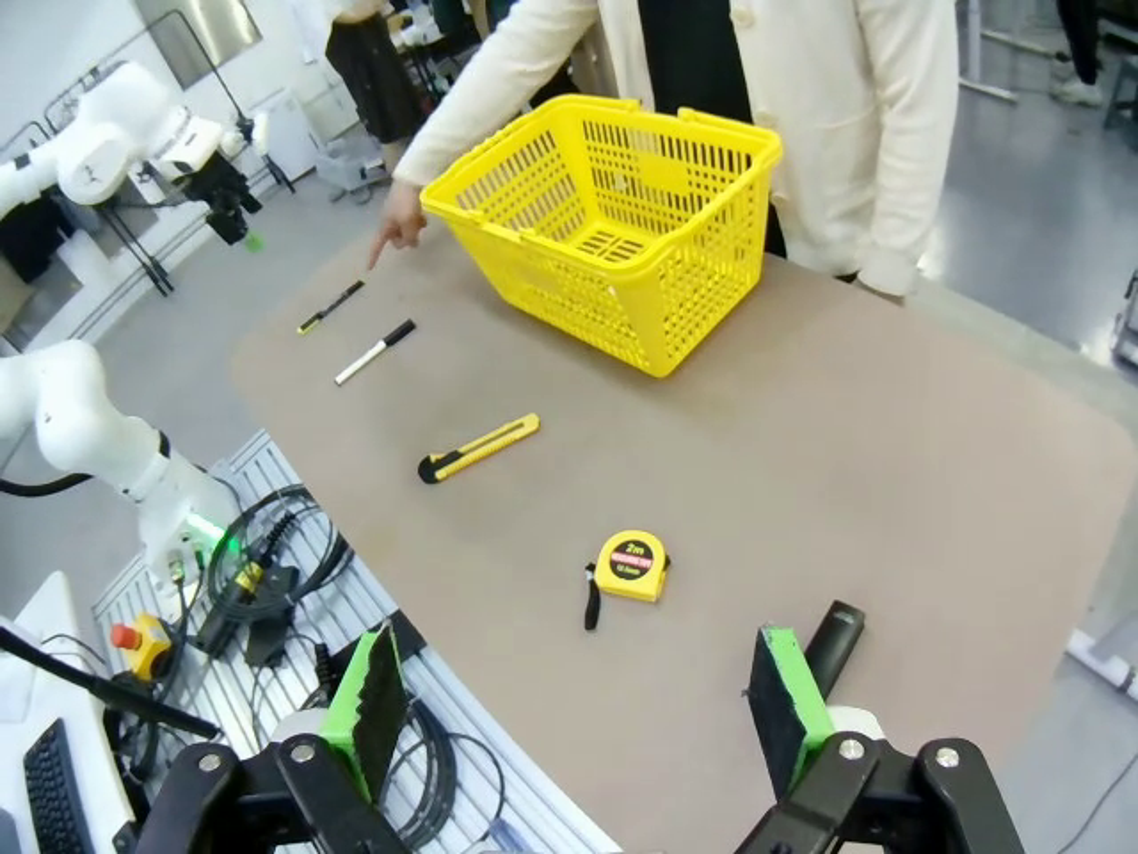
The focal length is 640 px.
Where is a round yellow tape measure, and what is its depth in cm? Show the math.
Location: (630, 568)
Opposite edges: (588, 589), (666, 553)
Apparent span = sqrt((666 - 588)**2 + (589 - 553)**2) = 86 px
Actual span ~ 7.6 cm
Depth = focal length * actual span / apparent span = 640 * 7.6 / 86 = 56.6 cm
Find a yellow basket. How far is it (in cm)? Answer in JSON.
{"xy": [610, 217], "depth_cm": 85.9}
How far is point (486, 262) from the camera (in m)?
0.749
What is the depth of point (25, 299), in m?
3.137
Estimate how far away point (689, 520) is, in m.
0.578
